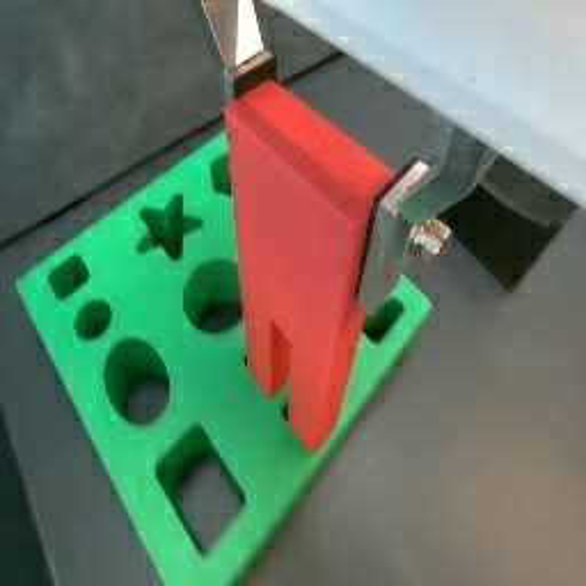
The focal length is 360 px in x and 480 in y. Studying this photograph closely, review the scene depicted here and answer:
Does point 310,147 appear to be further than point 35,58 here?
No

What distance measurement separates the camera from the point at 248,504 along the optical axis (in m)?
0.214

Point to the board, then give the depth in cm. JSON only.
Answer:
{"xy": [138, 401], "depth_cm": 28.8}

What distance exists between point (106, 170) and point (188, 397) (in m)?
0.241

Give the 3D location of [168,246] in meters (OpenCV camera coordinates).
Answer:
(-0.110, -0.035, 0.334)

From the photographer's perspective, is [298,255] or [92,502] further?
[92,502]

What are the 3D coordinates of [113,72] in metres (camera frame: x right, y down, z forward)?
(-0.180, -0.175, 0.371)

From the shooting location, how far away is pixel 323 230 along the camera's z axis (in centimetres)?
11.8

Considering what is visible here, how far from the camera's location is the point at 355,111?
0.457m

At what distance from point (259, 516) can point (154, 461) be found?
70 mm

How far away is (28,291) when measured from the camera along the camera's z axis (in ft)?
0.884

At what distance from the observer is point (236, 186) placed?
14.7 centimetres

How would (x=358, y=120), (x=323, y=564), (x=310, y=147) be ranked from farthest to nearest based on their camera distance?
1. (x=358, y=120)
2. (x=323, y=564)
3. (x=310, y=147)

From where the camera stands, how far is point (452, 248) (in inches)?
14.55

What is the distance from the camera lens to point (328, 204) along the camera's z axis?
0.111 meters

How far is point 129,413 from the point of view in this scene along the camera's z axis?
28.3 centimetres

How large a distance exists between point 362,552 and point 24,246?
0.367 meters

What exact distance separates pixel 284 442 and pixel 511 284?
0.260m
